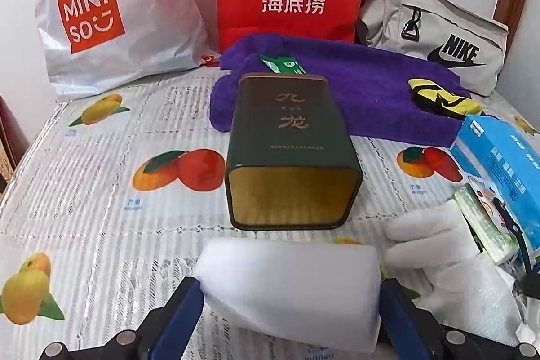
Operator: what is distance of the white foam block at (289, 292) to the camera
(Unit: millimetres) Answer in a sentence.
Robot: From where the picture was taken, the white foam block at (289, 292) is about 106 mm away.
Operator: Can I get the width of the dark green tin at (291, 148), in millimetres? Answer in a sentence.
Robot: Measured across, the dark green tin at (291, 148) comes to 76 mm.
Operator: What's the straight distance from the dark green tin at (291, 148) over to the fruit-printed tablecloth at (116, 238), in millimetres? Answer in a sentence.
Robot: The estimated distance from the fruit-printed tablecloth at (116, 238) to the dark green tin at (291, 148) is 143 mm.
Operator: Which one's further back, the fruit-printed tablecloth at (116, 238) or the purple towel at (365, 94)? Answer in a sentence.
Robot: Comparing the purple towel at (365, 94) and the fruit-printed tablecloth at (116, 238), the more distant object is the purple towel.
